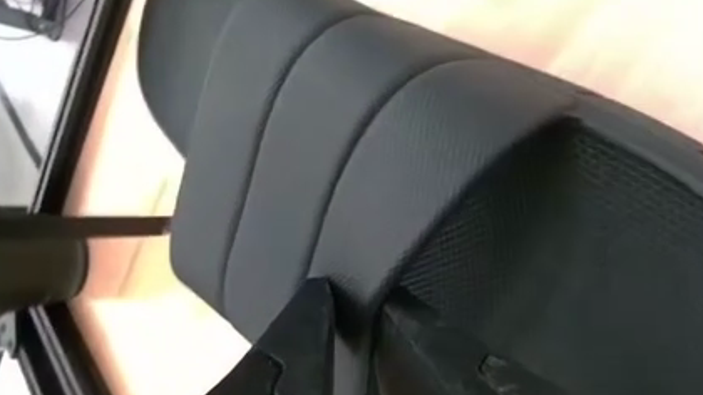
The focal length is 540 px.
Tell me the distance from the viewpoint to the point at 590,191.
12.4 cm.
For this image, determine the depth of the point at 312,72.
11.2 cm.
What's the depth of the point at 293,47 in this frame?
11.5 cm.
Between the point at 513,12 and the point at 387,134, what's the distance?
12.6 cm.
The point at 496,116 vs the point at 518,278: is the first one nearer the camera? (yes/no)
Yes.
Is the point at 387,134 at a shallower depth than the point at 513,12? (yes/no)
Yes.
How far is the point at 496,116 to the point at 293,47?
4.5 cm.
